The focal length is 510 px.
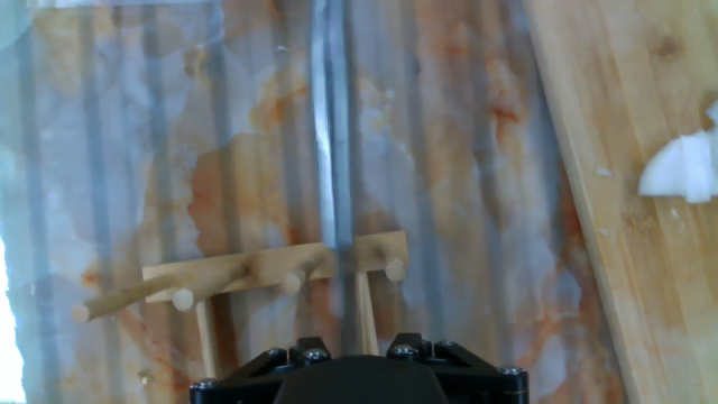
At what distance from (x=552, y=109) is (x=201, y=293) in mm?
223

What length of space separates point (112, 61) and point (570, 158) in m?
0.284

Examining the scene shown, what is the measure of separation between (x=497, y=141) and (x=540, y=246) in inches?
2.72

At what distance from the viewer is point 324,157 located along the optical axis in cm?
31.3

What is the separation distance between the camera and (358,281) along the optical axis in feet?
0.989

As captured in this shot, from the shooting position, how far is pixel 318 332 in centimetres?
31.1

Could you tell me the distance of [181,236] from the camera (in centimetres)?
31.4

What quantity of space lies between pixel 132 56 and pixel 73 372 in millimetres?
198

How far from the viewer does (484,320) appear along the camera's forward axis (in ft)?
1.021

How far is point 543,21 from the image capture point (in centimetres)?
29.7

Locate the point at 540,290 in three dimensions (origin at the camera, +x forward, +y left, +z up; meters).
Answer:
(0.311, -0.108, -0.049)

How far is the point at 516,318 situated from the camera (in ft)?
1.020

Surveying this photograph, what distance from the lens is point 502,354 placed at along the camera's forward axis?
12.23 inches

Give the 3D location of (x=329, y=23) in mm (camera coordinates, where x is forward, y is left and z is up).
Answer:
(312, 21, 115)

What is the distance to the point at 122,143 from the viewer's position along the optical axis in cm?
31.5

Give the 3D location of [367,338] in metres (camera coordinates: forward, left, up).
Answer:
(0.303, -0.002, -0.077)

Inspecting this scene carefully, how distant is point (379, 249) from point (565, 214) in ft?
0.383

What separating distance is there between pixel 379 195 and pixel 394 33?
10.0cm
